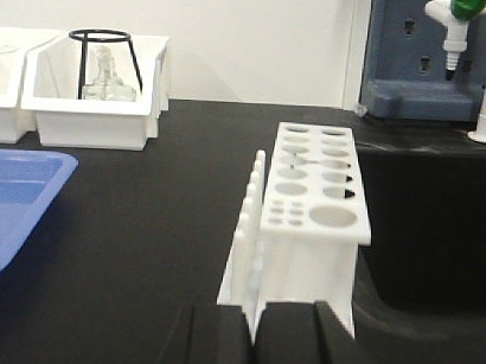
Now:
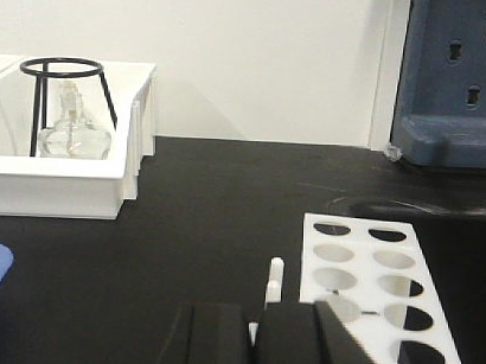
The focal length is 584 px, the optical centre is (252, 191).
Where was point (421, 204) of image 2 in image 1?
[377, 144]
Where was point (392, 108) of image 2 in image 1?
[360, 75]
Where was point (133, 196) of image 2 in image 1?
[154, 135]
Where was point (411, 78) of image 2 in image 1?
[375, 50]
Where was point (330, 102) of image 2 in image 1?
[310, 70]
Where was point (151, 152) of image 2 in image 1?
[166, 108]
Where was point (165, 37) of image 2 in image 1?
[176, 17]
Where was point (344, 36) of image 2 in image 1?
[321, 15]
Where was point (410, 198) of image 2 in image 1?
[369, 140]
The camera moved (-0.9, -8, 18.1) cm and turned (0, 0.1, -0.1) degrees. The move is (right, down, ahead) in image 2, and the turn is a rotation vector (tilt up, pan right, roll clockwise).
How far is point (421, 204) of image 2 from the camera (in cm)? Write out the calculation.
Same point in image 1: (377, 144)
Lens distortion: small
Corrected for the turn = (377, 144) rotated by (0, -0.1, 0.1) degrees = (376, 144)
Disparity in y = 144 − 204 = -60 px
Pixels from centre = 144 − 191 = -47 px
Depth = (focal length × move down − pixels from centre × move ahead) ÷ disparity = (584 × (-8) − (-47) × 18.1) ÷ (-60) = (-4672 − (-850.7)) ÷ (-60) = -3821.3 ÷ (-60) = 63.7 cm
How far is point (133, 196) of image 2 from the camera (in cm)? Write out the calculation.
Same point in image 1: (154, 135)
Lens distortion: small
Corrected for the turn = (154, 135) rotated by (0, -0.1, 0.1) degrees = (153, 135)
Disparity in y = 135 − 196 = -61 px
Pixels from centre = 135 − 191 = -56 px
Depth = (focal length × move down − pixels from centre × move ahead) ÷ disparity = (584 × (-8) − (-56) × 18.1) ÷ (-61) = (-4672 − (-1013.6)) ÷ (-61) = -3658.4 ÷ (-61) = 60.0 cm
